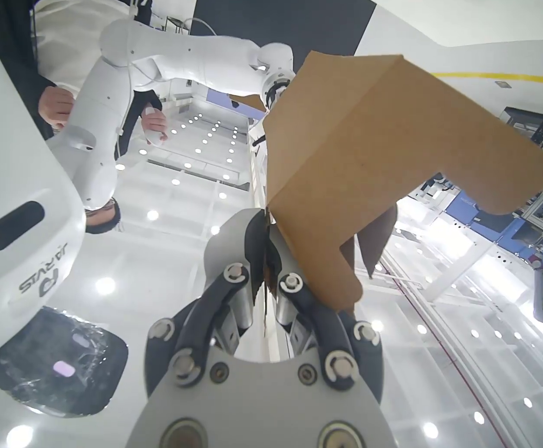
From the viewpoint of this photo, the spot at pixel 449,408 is 182.4 inches away.
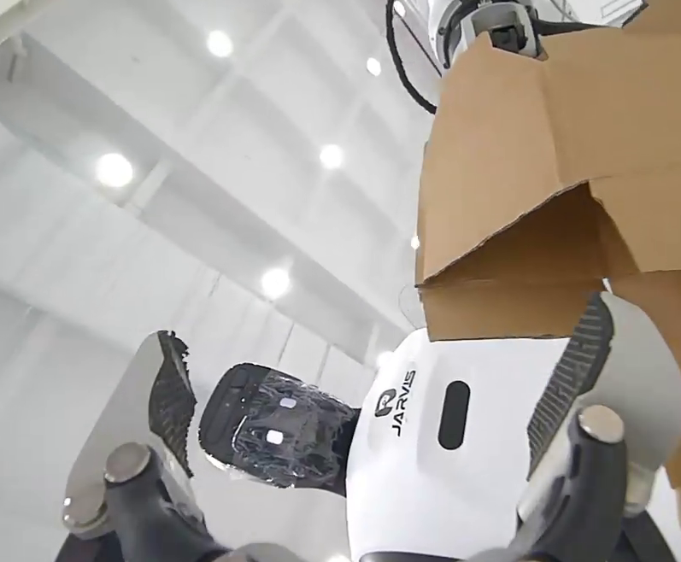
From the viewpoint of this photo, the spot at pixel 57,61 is 179.9 inches away.
